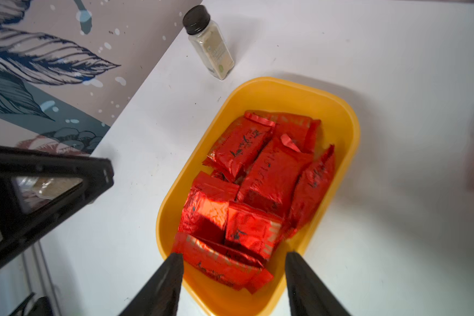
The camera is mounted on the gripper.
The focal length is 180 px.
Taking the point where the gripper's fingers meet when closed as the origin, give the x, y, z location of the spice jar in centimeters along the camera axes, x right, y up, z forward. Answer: -4.2, 22.2, 18.6
